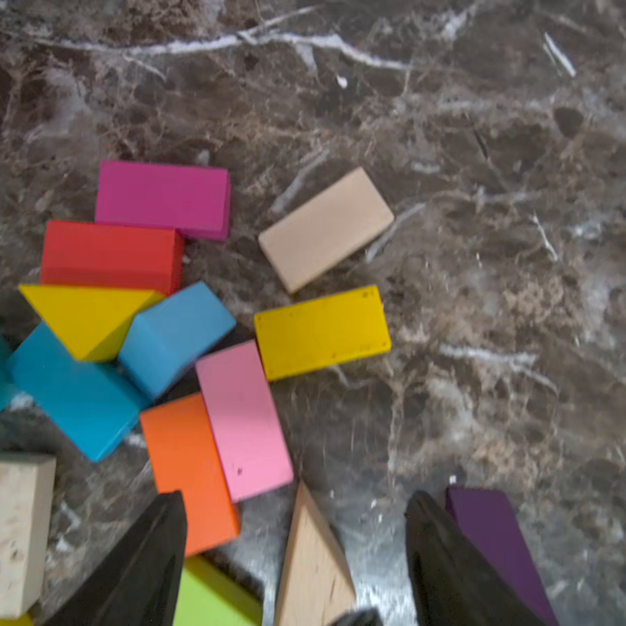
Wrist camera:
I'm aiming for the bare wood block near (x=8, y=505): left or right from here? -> Left.
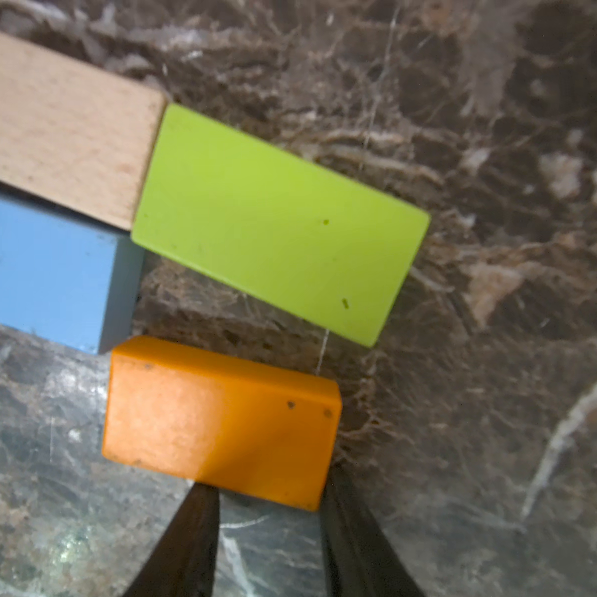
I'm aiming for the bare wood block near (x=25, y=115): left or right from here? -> Left.
